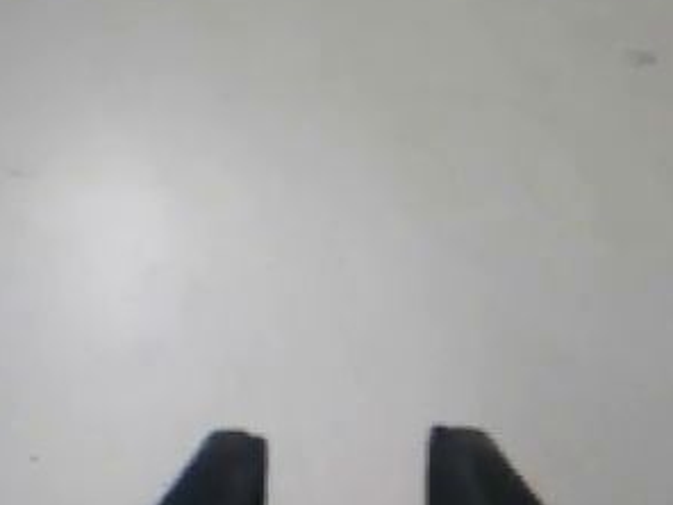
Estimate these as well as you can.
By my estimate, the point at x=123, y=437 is 11.4 inches from the camera.
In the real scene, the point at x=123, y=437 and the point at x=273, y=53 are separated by 5.7 inches, point to point.
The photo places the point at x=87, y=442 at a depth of 11.4 inches.
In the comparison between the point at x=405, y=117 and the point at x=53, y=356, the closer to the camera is the point at x=53, y=356.
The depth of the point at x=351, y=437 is 11.3 inches.
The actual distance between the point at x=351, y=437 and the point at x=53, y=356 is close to 3.3 inches.
